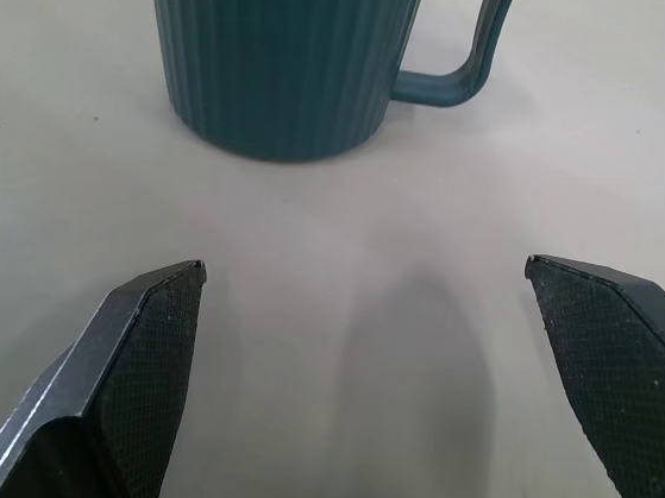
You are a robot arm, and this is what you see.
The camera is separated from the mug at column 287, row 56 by 11.4 centimeters.
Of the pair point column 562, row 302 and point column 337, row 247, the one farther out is point column 337, row 247.
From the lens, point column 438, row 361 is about 10.9 centimeters away.
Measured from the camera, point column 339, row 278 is 11.9 centimeters away.
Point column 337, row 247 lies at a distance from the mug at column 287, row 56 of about 5.0 centimeters.
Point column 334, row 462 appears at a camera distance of 9.2 centimeters.
